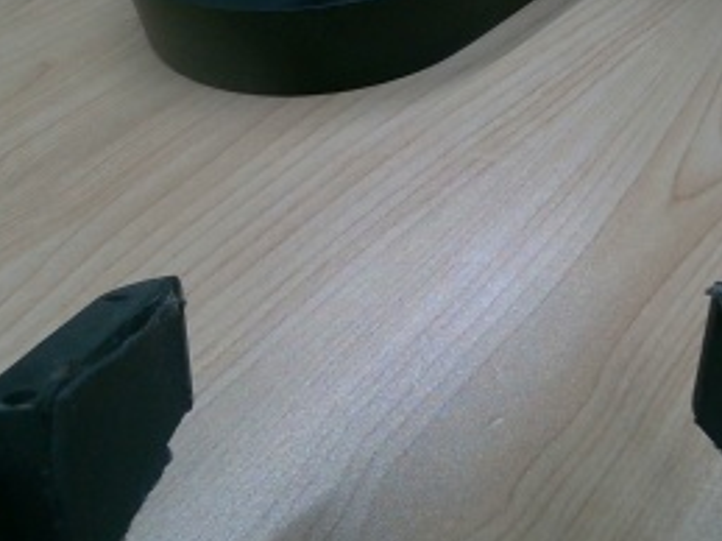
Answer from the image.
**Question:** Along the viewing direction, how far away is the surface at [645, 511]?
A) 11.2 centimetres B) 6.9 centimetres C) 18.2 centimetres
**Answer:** A

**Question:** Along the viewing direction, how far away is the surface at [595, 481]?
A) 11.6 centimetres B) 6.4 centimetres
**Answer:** A

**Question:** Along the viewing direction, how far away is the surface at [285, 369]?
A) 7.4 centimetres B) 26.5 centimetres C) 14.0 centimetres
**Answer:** C

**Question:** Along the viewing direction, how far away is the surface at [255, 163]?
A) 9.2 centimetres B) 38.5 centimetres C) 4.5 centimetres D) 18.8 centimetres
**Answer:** D

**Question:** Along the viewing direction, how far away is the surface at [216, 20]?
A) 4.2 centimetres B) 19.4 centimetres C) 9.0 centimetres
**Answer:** B

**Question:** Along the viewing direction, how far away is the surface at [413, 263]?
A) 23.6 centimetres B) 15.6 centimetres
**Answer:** B

